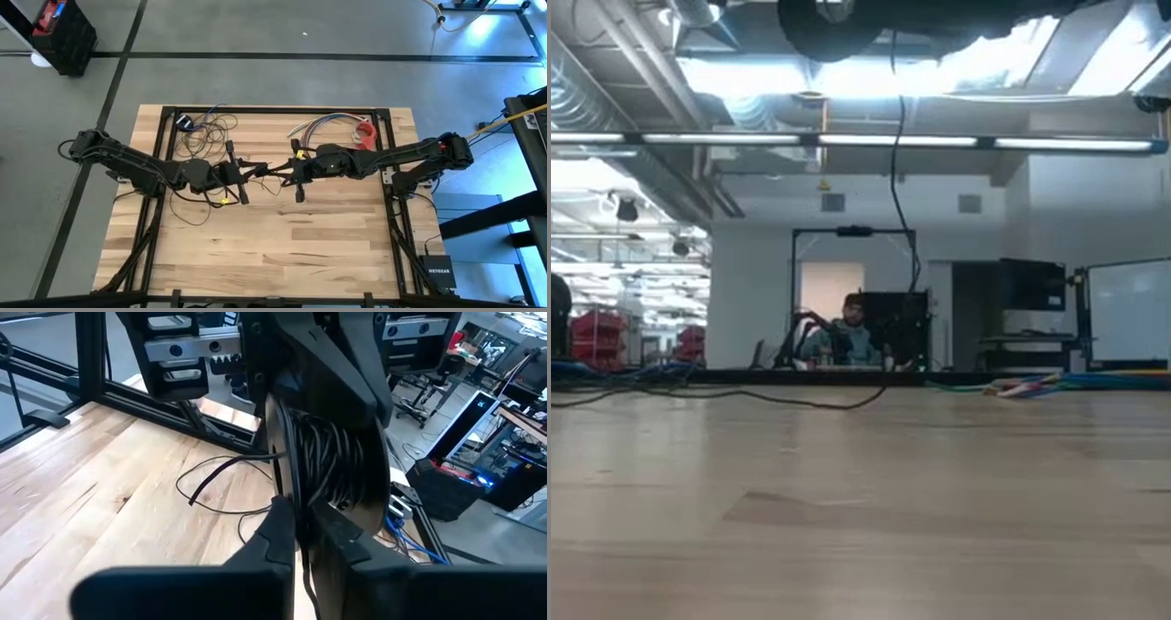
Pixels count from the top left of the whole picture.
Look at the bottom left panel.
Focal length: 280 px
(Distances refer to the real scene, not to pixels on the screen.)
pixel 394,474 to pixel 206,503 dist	0.525 meters
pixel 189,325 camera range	0.147 meters
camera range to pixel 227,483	0.498 meters
